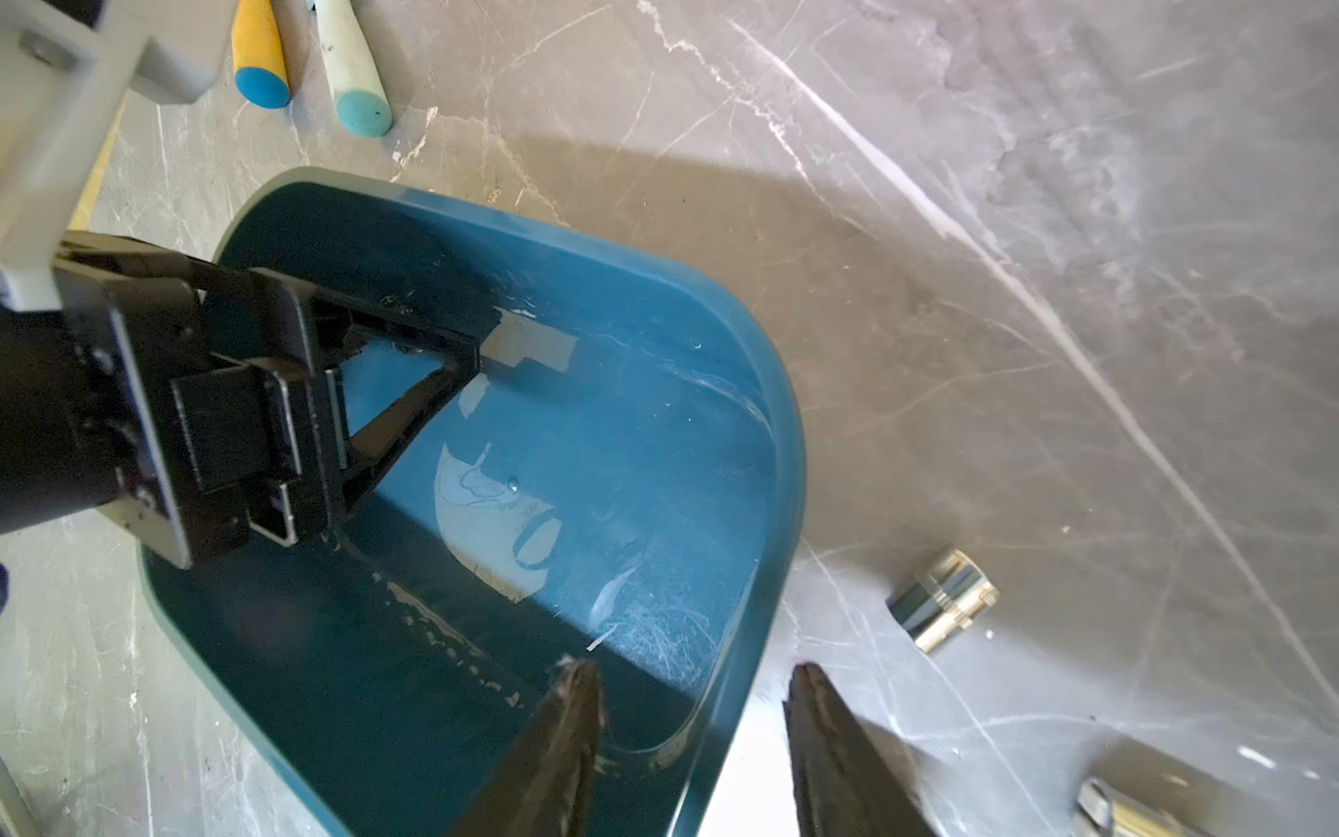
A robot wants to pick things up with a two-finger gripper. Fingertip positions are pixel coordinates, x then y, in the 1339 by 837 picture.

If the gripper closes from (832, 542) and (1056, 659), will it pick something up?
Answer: Yes

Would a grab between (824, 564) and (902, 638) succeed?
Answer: No

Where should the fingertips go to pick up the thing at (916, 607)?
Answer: [[888, 539], [994, 657]]

